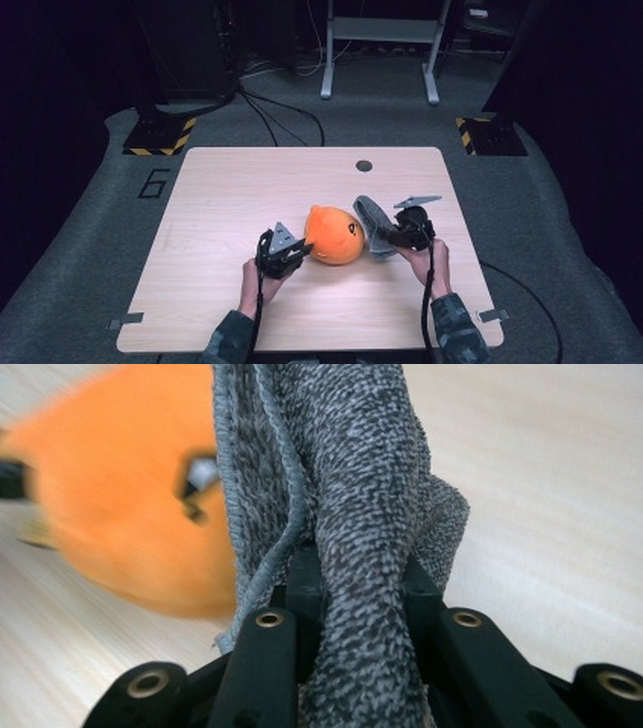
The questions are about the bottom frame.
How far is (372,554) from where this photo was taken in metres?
0.07

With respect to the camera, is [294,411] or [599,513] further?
[599,513]

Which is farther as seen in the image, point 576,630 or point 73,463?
point 576,630

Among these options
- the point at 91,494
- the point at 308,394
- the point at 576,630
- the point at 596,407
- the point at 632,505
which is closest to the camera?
the point at 308,394

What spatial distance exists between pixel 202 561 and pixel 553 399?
277 mm

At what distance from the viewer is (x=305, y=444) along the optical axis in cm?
9.3

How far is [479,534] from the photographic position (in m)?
0.20

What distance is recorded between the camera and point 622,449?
8.68 inches

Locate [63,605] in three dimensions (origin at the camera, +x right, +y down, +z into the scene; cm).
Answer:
(-17.1, 4.0, 21.7)

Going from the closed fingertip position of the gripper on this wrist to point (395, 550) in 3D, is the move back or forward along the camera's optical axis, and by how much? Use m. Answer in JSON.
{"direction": "back", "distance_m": 0.035}

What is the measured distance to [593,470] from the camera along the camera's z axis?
0.708ft

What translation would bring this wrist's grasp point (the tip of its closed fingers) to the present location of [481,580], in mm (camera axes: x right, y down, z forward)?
(85, 14, 80)

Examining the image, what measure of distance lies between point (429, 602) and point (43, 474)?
0.17 meters

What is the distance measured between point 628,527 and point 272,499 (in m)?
0.22

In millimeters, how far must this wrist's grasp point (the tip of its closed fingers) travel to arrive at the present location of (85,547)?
115

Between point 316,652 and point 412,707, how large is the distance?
23 mm

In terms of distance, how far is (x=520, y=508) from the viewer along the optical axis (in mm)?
209

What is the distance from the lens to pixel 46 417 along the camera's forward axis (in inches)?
6.01

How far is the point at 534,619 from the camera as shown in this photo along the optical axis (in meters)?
0.18

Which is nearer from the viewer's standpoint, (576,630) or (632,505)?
(576,630)

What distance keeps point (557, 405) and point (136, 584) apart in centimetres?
30.1

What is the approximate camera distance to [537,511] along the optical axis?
0.21 meters

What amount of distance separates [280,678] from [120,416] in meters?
0.16

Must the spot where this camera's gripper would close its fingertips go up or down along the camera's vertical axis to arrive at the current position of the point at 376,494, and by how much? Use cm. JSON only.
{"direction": "up", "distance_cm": 1.9}

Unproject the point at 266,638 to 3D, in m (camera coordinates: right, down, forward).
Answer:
(-0.011, 0.018, 0.064)

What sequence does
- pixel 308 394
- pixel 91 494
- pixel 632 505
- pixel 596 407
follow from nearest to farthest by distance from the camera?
1. pixel 308 394
2. pixel 91 494
3. pixel 632 505
4. pixel 596 407

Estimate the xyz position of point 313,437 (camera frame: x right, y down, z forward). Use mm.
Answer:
(-2, -30, 91)
